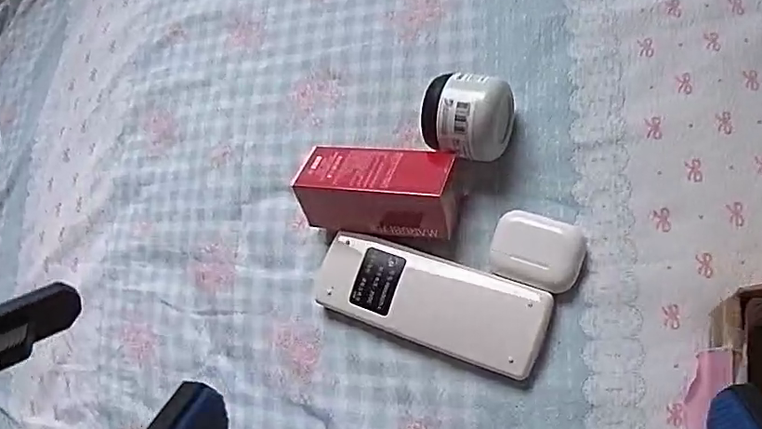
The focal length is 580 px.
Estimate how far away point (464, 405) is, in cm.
35.5
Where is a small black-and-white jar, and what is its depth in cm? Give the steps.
Position in the image: (469, 113)
Edge pixels: (421, 112), (514, 122)
Size in the image = √((514 − 421)² + (122 − 112)²) = 94 px
Actual size ≈ 5.9 cm
Depth = focal length × actual size / size in the image = 580 × 5.9 / 94 = 36.4 cm
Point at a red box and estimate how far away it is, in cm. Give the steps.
Position in the image: (375, 189)
Edge pixels: (292, 191), (460, 197)
Size in the image = √((460 − 292)² + (197 − 191)²) = 168 px
Actual size ≈ 11.2 cm
Depth = focal length × actual size / size in the image = 580 × 11.2 / 168 = 38.7 cm
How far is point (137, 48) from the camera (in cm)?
50.5
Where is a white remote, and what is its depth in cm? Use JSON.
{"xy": [434, 305], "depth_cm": 35.9}
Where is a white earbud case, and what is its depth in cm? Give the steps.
Position in the image: (537, 249)
Edge pixels: (492, 236), (583, 266)
Size in the image = √((583 − 492)² + (266 − 236)²) = 96 px
Actual size ≈ 6.0 cm
Depth = focal length × actual size / size in the image = 580 × 6.0 / 96 = 36.2 cm
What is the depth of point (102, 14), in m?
0.541
